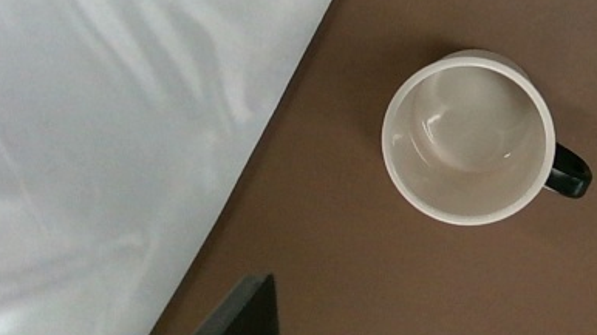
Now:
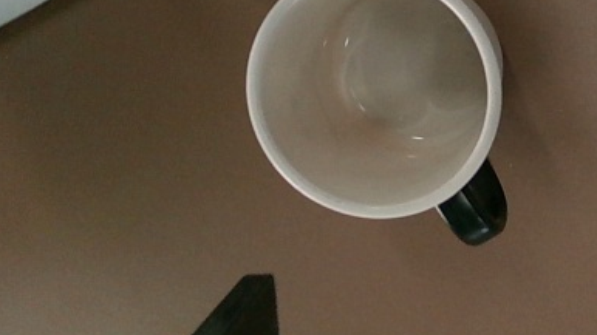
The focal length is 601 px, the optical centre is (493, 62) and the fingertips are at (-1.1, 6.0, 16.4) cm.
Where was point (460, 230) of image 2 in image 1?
[566, 192]
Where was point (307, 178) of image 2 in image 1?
[459, 214]
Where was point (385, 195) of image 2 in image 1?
[509, 197]
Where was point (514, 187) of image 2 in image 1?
[583, 149]
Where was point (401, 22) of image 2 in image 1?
[451, 93]
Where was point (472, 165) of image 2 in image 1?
[551, 148]
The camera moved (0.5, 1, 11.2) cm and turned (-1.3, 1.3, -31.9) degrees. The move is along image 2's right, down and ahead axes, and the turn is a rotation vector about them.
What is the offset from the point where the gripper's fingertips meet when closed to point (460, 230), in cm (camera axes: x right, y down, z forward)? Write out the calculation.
In image 1: (566, 192)
Lens distortion: small
Without the rotation = (566, 192) rotated by (1.3, -1.3, 31.9) degrees = (477, 193)
Parallax in y = 193 − 230 = -37 px
Pixels from centre = 193 − 62 = 131 px
Depth = (focal length × move down − pixels from centre × move ahead) ÷ parallax = (601 × 1 − 131 × 11.2) ÷ (-37) = (601 − 1467.2) ÷ (-37) = -866.2 ÷ (-37) = 23.4 cm
Right of the camera = (x − centre x) × depth ÷ focal length = (460 − 493) × 23.4 ÷ 601 = -1.3 cm
Down from the camera = (y − centre y) × depth ÷ focal length = (230 − 62) × 23.4 ÷ 601 = 6.5 cm
From the fingertips = (right, down, depth) − fingertips = (-1.3, 6.5, 23.4) − (-1.1, 6.0, 16.4) = (-0.2, 0.5, 7.0) cm
Would closing now pinch that exact spot? no
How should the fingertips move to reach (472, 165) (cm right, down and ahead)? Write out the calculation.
In image 1: (551, 148)
Lens distortion: small
Without the rotation = (551, 148) rotated by (1.3, -1.3, 31.9) degrees = (488, 149)
Parallax in x = 488 − 472 = 16 px
Pixels from centre = 488 − 493 = -5 px
Depth = (focal length × move right − pixels from centre × move ahead) ÷ parallax = (601 × 0.5 − (-5) × 11.2) ÷ 16 = (300.5 − (-56)) ÷ 16 = 356.5 ÷ 16 = 22.3 cm
Right of the camera = (x − centre x) × depth ÷ focal length = (472 − 493) × 22.3 ÷ 601 = -0.8 cm
Down from the camera = (y − centre y) × depth ÷ focal length = (165 − 62) × 22.3 ÷ 601 = 3.8 cm
From the fingertips = (right, down, depth) − fingertips = (-0.8, 3.8, 22.3) − (-1.1, 6.0, 16.4) = (0.3, -2.2, 5.9) cm
Would closing now pinch that exact spot? no
